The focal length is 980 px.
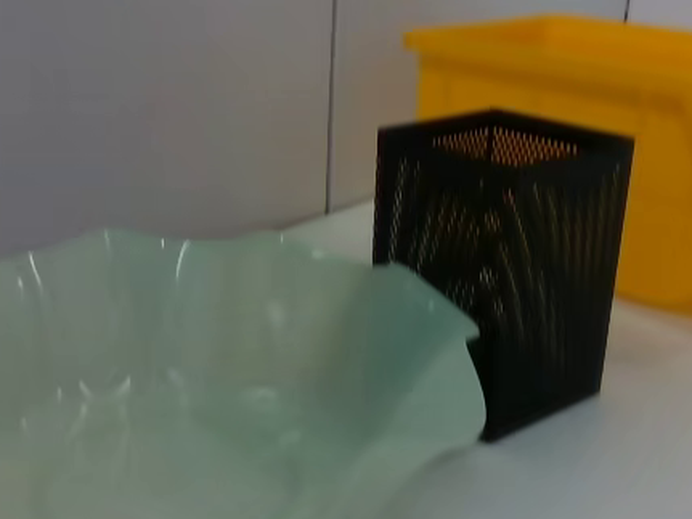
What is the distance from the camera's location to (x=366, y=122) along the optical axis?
64.7 cm

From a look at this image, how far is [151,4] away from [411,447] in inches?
11.95

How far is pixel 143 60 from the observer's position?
1.628 ft

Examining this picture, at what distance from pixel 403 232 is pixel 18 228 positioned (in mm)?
196

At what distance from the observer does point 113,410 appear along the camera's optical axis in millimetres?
380

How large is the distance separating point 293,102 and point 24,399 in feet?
0.913

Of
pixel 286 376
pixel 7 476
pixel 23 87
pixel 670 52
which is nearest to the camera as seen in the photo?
pixel 7 476

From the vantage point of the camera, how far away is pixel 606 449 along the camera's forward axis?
0.385 meters

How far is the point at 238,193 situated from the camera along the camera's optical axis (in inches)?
22.58

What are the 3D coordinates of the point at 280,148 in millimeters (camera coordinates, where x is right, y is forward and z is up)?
(-40, 590, 67)

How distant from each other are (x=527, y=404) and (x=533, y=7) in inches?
18.13

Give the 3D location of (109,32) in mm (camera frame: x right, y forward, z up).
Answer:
(-116, 477, 111)

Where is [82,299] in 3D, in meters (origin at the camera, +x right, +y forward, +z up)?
(-0.107, 0.393, -0.016)

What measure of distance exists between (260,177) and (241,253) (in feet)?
0.566

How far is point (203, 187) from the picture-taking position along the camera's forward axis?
0.551 metres

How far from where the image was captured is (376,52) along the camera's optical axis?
63.5cm

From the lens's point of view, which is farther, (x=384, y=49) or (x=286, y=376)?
(x=384, y=49)

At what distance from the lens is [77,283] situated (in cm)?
39.4

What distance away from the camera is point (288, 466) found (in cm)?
35.1

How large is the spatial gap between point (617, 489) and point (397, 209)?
132mm

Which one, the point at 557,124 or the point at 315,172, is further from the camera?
the point at 315,172

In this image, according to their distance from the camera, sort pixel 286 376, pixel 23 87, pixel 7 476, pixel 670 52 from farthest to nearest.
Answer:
pixel 670 52
pixel 23 87
pixel 286 376
pixel 7 476
